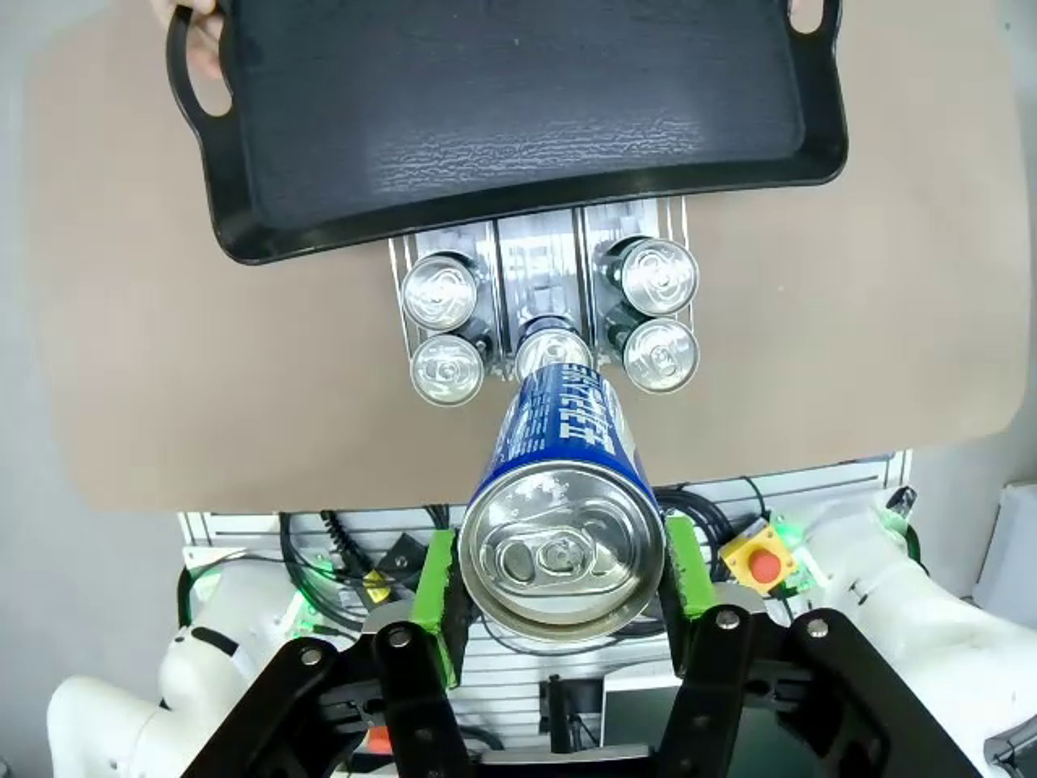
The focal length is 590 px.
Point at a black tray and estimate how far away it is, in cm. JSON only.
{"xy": [383, 117], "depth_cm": 31.7}
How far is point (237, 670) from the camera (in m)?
0.563
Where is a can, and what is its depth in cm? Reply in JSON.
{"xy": [441, 292], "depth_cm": 39.3}
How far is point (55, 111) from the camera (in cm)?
46.6
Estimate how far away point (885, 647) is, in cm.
50.3
